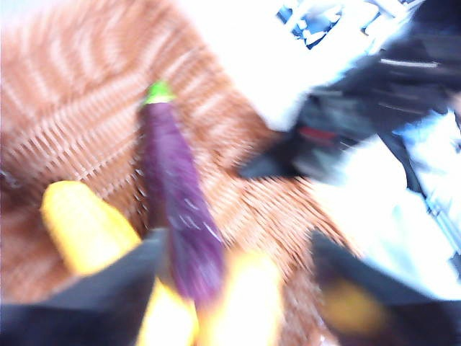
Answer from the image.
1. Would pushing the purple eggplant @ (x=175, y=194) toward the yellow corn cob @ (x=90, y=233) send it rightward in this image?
no
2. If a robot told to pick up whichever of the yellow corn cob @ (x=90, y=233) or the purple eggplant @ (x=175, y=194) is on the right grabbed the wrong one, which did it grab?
the yellow corn cob
